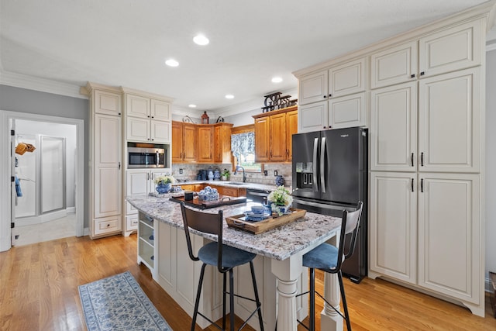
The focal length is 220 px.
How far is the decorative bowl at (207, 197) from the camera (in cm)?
227.4
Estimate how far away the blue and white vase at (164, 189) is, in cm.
287.9
